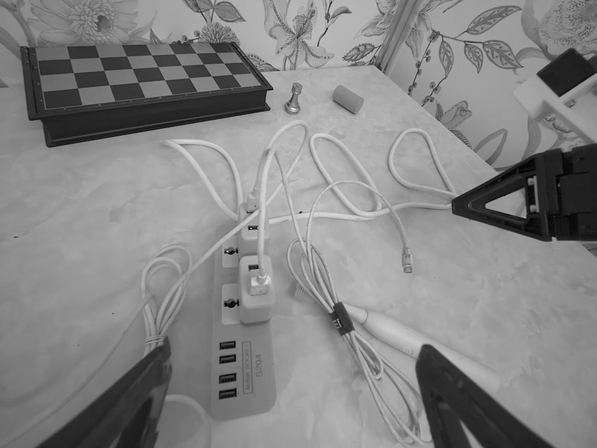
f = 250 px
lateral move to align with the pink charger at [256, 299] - 1 inch to the left.
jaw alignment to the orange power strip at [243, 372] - 2 inches to the left; 4 inches down.
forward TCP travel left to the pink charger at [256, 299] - 3 inches.
